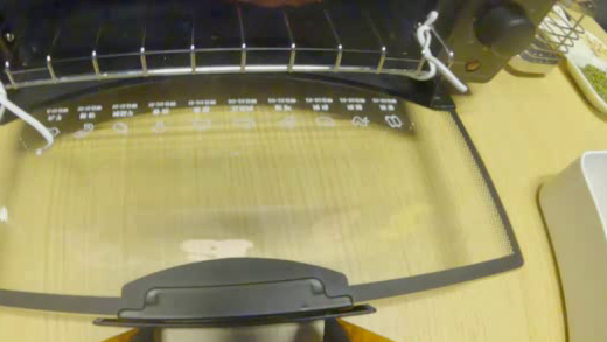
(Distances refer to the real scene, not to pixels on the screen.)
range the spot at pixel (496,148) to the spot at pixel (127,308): 253 mm.
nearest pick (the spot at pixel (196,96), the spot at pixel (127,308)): The spot at pixel (127,308).
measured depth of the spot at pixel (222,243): 175 mm.
